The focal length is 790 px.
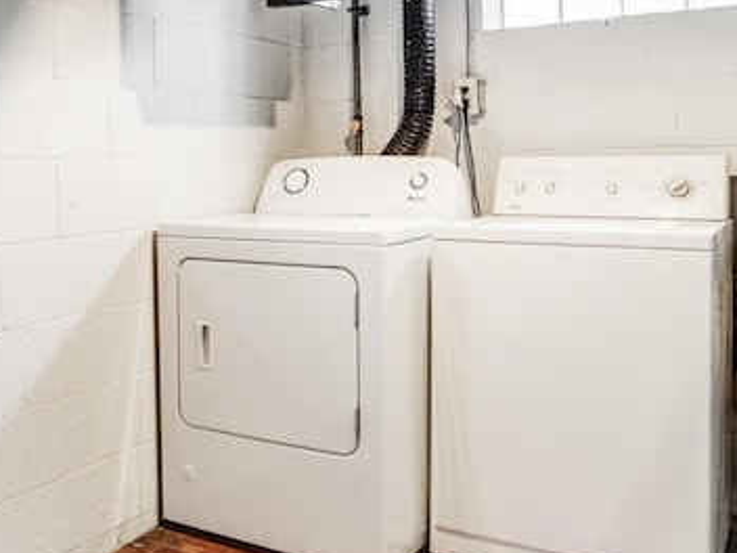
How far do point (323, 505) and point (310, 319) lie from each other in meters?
0.50

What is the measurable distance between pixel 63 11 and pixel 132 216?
0.58m

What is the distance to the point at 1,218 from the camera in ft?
6.64

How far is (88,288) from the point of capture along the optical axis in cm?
225

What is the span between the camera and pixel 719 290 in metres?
1.83

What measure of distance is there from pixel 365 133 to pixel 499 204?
674 millimetres

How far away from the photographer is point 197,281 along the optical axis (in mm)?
2336

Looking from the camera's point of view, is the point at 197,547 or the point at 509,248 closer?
the point at 509,248

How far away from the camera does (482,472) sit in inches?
82.5

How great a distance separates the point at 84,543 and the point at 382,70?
70.7 inches

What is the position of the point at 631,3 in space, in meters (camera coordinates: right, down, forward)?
(0.87, -0.91, 2.52)

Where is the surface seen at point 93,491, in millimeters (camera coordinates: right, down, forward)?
(-751, 592, 2299)

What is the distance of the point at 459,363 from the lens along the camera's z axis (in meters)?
2.11

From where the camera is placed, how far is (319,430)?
2.15 m

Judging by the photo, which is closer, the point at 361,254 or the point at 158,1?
the point at 361,254

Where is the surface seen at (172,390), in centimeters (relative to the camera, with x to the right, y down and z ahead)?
(-57, 34, 243)

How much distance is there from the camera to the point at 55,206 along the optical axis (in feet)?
7.07

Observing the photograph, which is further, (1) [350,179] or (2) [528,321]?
(1) [350,179]

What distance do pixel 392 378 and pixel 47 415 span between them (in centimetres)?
90

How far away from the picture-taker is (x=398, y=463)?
6.91 ft

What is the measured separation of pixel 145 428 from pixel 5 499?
461 mm
